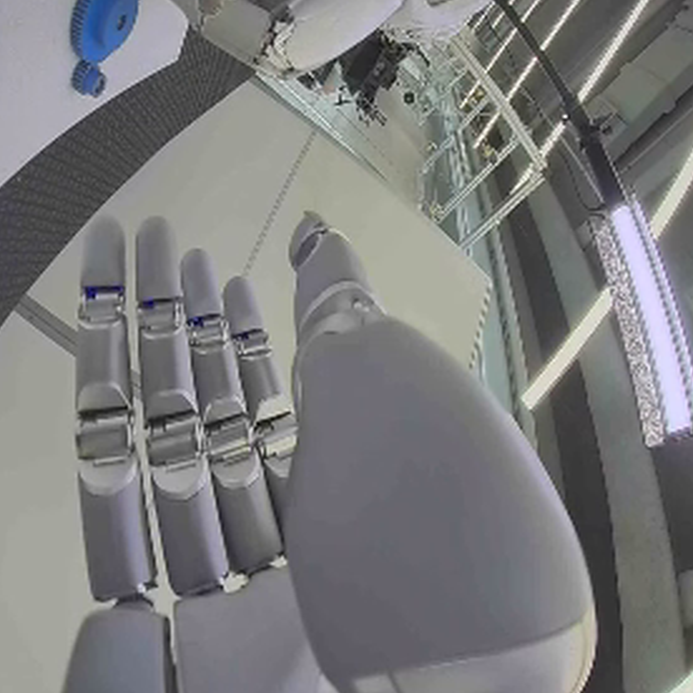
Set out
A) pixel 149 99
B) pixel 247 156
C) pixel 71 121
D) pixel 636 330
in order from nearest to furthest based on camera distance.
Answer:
pixel 71 121 < pixel 149 99 < pixel 636 330 < pixel 247 156

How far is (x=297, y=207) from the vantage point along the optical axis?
46.03 inches

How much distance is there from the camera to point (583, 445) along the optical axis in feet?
6.75

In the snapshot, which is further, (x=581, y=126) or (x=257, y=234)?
(x=257, y=234)

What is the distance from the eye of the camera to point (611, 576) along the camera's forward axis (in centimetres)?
159.0

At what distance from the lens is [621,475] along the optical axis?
1.74 meters

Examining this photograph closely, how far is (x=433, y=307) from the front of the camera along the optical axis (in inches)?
55.22

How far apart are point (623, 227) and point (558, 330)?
7.762 feet

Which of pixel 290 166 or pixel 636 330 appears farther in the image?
pixel 290 166

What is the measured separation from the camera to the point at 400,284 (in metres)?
1.34

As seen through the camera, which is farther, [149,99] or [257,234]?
[257,234]

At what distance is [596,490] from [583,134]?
2.17 m

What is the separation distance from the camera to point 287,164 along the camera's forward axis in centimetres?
117.6

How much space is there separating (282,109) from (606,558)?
2764 millimetres

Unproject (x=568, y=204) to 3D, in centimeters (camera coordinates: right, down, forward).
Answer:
(206.1, -106.7, 261.8)

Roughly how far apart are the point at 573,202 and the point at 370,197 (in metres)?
2.41

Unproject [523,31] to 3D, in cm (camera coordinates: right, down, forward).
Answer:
(37.4, -54.1, 53.7)

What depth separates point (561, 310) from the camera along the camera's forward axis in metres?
2.54

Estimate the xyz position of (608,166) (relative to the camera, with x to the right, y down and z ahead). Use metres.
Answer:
(0.526, -0.293, 0.517)

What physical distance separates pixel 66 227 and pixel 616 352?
2.78 m

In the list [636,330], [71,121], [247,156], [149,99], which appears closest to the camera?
[71,121]

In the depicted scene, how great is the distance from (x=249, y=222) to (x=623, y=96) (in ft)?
9.28

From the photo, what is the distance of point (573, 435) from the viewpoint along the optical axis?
2140mm
